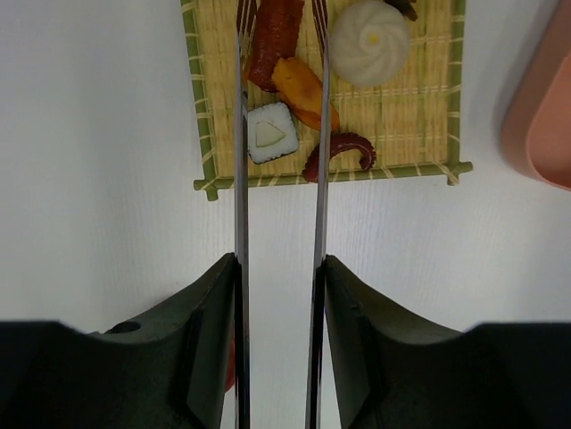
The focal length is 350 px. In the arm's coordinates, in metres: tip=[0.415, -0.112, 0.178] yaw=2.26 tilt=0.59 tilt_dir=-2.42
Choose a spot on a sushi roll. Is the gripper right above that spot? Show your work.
Sushi roll: at (272, 134)
Where the gripper would land: (288, 188)
Gap right in the image ≈ -0.012 m
Gap up in the image ≈ 0.048 m
Image right, in the arm's axes = (cos(yaw), sin(yaw)) = (cos(2.26), sin(2.26)) = (-0.636, 0.772)
Image up, in the arm's axes = (-sin(yaw), cos(yaw)) = (-0.772, -0.636)
Move = gap right * image right + gap up * image up = -0.012 * (-0.636, 0.772) + 0.048 * (-0.772, -0.636) = (-0.029, -0.040) m
Target = tip + move = (0.415, -0.112) + (-0.029, -0.040) = (0.386, -0.152) m
Distance to move = sqrt((-0.029)^2 + (-0.040)^2) = 0.049 m
Lined up (within 0.02 m)? 0.049 >= 0.02, so no
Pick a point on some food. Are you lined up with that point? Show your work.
Food: at (369, 40)
Where the gripper would land: (288, 188)
Gap right in the image ≈ 0.055 m
Gap up in the image ≈ 0.113 m
Image right, in the arm's axes = (cos(yaw), sin(yaw)) = (cos(2.26), sin(2.26)) = (-0.636, 0.772)
Image up, in the arm's axes = (-sin(yaw), cos(yaw)) = (-0.772, -0.636)
Move = gap right * image right + gap up * image up = 0.055 * (-0.636, 0.772) + 0.113 * (-0.772, -0.636) = (-0.122, -0.029) m
Target = tip + move = (0.415, -0.112) + (-0.122, -0.029) = (0.293, -0.141) m
Distance to move = sqrt((-0.122)^2 + (-0.029)^2) = 0.125 m
Lined up (within 0.02 m)? 0.125 >= 0.02, so no
